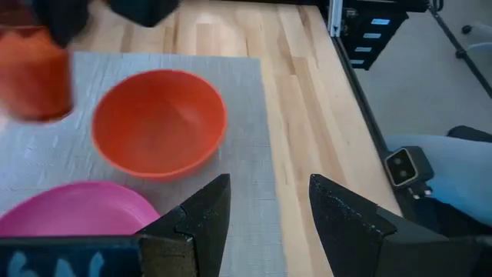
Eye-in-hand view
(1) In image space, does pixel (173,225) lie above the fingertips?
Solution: no
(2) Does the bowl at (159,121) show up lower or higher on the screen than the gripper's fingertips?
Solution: higher
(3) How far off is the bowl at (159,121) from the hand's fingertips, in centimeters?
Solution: 28.1
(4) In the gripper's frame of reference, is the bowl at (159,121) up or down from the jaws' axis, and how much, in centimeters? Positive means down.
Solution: 3.9
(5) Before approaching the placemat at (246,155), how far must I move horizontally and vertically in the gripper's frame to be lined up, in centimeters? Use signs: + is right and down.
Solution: -1.4, 8.4
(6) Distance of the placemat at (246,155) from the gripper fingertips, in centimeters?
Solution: 24.6
